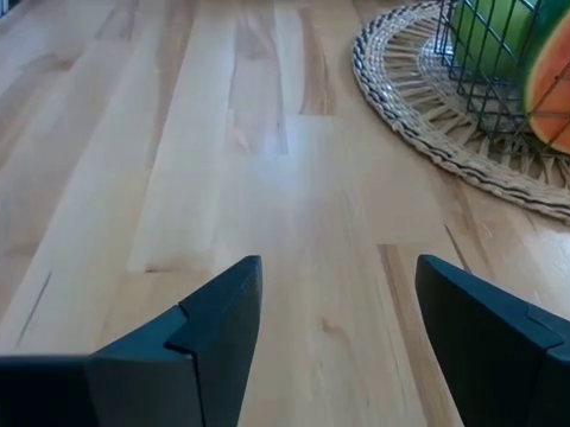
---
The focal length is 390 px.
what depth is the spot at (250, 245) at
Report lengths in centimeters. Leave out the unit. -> 20.7
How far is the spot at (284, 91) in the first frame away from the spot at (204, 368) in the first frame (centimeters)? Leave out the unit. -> 28.7
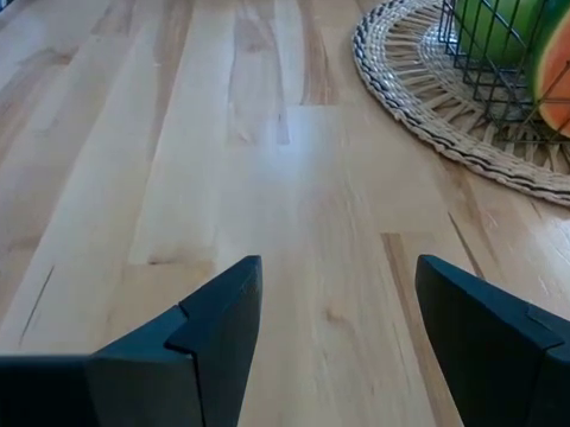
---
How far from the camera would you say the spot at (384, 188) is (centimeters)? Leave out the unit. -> 23.2
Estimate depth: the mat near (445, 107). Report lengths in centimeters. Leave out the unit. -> 29.0
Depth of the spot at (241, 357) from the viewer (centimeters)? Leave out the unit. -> 8.5
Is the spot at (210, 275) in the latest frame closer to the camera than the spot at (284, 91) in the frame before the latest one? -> yes
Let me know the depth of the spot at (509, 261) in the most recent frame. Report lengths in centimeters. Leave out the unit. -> 19.5
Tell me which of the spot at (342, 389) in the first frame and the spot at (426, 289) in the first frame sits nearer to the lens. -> spot at (426, 289) in the first frame
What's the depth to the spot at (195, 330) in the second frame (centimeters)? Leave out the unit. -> 6.7
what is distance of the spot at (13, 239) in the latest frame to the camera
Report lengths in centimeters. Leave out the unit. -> 20.3
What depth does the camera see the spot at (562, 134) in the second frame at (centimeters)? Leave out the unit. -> 24.9
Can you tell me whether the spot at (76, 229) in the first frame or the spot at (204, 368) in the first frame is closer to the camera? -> spot at (204, 368) in the first frame
